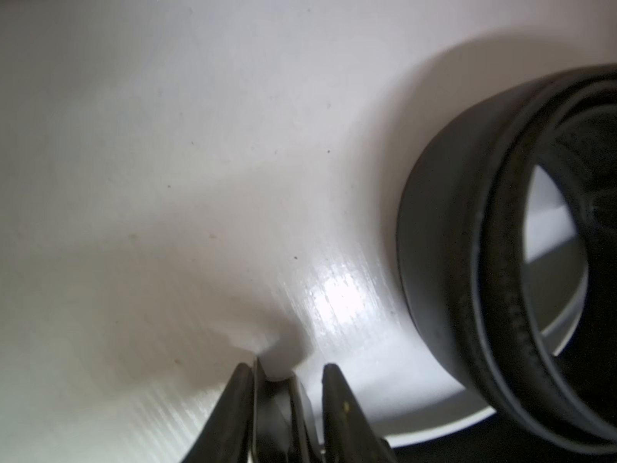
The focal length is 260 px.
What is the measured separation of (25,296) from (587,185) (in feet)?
0.71

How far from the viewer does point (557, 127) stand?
8.0 centimetres

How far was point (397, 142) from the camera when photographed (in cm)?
10.0

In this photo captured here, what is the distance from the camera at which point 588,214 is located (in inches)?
4.83

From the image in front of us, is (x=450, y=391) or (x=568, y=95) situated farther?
(x=450, y=391)

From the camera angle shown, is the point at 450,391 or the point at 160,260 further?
the point at 450,391

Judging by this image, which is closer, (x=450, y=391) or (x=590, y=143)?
(x=590, y=143)

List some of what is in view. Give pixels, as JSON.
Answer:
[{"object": "metal buckle", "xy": [276, 400]}]

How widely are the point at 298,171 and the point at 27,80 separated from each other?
0.09 meters

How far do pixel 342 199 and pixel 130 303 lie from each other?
8.5 cm

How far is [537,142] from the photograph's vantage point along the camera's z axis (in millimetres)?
72

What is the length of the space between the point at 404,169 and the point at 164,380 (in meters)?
0.12

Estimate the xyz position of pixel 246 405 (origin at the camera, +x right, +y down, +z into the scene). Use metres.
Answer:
(-0.019, 0.050, 0.078)

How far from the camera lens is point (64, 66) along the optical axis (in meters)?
0.07

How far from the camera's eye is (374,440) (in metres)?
0.06

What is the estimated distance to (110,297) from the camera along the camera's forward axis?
0.09 meters

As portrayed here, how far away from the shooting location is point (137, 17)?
0.244ft

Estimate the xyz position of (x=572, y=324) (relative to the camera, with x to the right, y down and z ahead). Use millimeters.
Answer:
(129, 43, 138)
